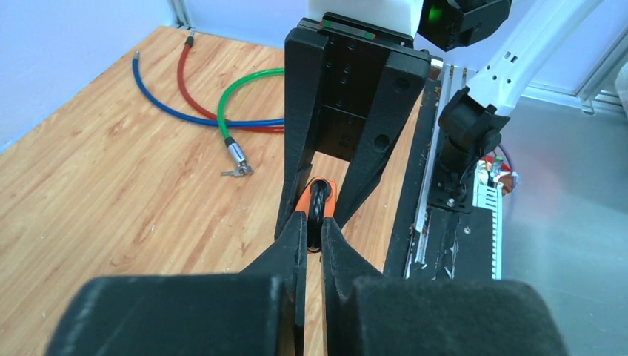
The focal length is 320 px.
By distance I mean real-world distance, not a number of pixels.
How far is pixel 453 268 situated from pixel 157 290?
0.48 m

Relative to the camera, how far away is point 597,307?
0.43 metres

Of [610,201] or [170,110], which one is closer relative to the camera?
[610,201]

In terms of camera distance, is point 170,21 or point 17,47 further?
point 170,21

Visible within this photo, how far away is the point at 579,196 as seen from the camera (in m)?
0.53

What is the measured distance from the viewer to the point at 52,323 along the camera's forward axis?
408 millimetres

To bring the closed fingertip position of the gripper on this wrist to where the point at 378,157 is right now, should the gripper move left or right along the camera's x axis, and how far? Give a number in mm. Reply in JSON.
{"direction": "right", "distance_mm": 33}

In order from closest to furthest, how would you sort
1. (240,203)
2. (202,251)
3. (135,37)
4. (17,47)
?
(202,251), (240,203), (17,47), (135,37)

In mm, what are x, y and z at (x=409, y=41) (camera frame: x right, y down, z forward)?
(46, -72, 164)

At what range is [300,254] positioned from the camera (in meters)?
0.10

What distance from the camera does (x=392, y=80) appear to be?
0.513 feet

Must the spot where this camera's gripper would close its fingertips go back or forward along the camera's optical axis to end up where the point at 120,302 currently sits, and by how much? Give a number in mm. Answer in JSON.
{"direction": "back", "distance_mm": 116}

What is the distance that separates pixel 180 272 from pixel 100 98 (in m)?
0.46

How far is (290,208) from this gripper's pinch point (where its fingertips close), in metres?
0.04

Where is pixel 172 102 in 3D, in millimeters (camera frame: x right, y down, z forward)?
(-307, -164, 663)

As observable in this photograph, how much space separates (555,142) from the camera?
609 mm

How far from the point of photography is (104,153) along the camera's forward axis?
1.899 feet

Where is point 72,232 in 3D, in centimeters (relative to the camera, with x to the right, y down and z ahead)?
(-37.9, 7.8, 48.4)

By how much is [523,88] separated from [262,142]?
16.57 inches

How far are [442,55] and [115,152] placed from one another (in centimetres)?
72.6

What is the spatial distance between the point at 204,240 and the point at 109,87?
0.46 m

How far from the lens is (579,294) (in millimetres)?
436

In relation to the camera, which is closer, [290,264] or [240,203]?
[290,264]

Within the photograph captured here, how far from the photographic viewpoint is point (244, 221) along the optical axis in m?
0.50

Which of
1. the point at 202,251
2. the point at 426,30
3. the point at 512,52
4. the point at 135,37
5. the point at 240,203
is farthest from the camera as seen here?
the point at 135,37

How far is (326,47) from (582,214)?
0.56m

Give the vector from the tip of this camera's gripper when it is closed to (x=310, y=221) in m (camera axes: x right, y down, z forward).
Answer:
(-0.003, -0.002, -0.014)
